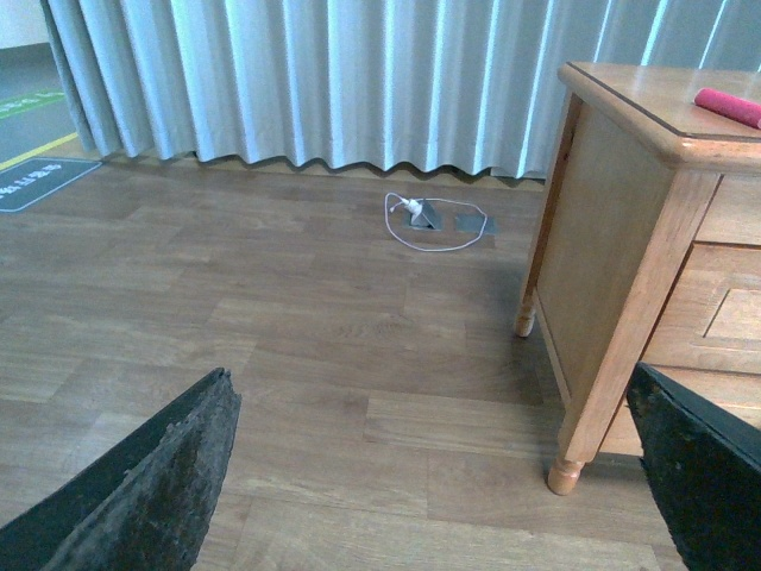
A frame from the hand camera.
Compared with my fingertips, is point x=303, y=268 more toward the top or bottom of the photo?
Point x=303, y=268 is nearer the top of the photo than the fingertips.
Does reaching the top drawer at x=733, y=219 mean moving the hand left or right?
Right, no doubt.
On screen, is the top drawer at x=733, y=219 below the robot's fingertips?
No.
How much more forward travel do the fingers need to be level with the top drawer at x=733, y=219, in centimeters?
Approx. 31.3 cm.
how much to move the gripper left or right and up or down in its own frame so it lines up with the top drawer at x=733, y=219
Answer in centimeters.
Move the gripper 30.3 cm right and 8.5 cm down.
